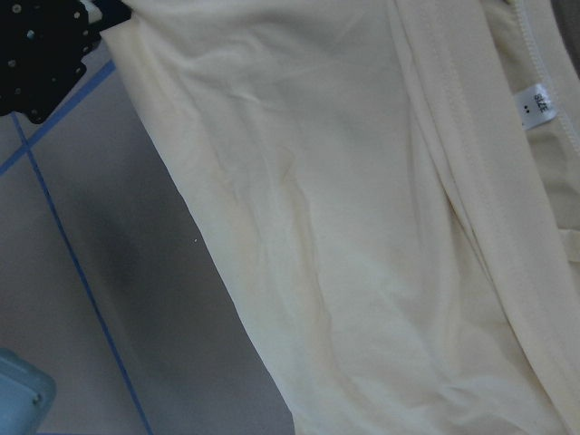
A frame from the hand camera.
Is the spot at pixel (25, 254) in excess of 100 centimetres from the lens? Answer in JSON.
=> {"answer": false}
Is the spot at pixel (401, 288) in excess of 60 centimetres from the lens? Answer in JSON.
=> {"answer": false}
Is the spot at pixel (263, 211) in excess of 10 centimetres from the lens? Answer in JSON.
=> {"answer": true}
